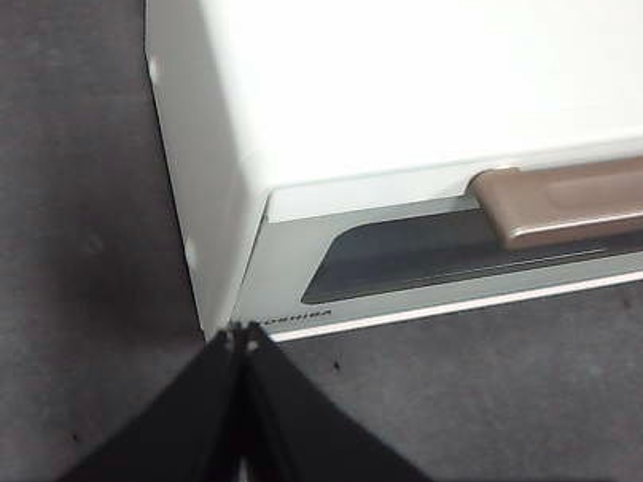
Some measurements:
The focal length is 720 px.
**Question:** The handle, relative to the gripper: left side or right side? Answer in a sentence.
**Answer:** I'm going with right.

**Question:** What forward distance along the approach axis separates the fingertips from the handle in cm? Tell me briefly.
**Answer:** About 12.4 cm.

